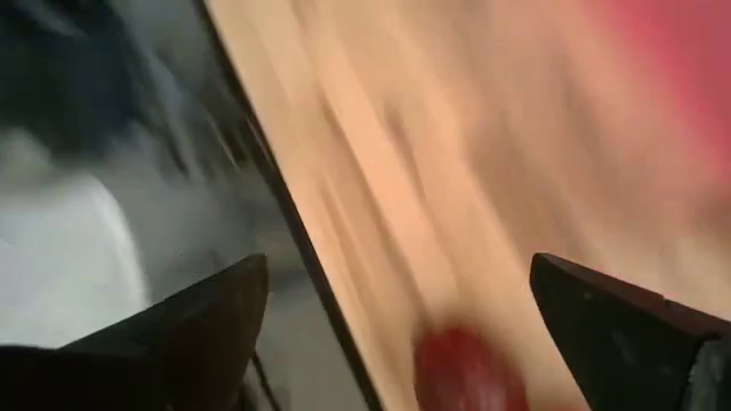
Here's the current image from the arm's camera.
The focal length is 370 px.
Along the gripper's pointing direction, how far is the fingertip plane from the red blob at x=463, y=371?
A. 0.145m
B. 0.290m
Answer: A
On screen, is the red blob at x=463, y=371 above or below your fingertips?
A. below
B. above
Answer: A
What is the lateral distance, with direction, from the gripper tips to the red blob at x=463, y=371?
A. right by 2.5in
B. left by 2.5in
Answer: A
